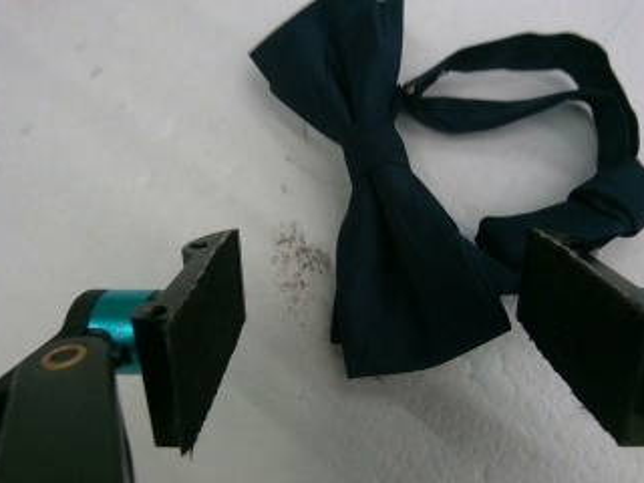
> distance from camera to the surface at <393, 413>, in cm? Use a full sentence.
The surface at <393, 413> lies at roughly 12.2cm from the camera.
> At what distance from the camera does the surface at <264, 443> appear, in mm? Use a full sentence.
From the viewpoint of this photo, the surface at <264, 443> is 124mm away.
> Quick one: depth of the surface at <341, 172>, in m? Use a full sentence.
The camera is separated from the surface at <341, 172> by 0.144m.
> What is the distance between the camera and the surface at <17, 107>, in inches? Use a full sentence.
Along the camera's viewing axis, the surface at <17, 107> is 6.5in out.
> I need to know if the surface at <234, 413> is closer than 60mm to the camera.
No
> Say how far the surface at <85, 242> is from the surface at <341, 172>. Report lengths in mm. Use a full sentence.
A straight line from the surface at <85, 242> to the surface at <341, 172> would be 89mm long.
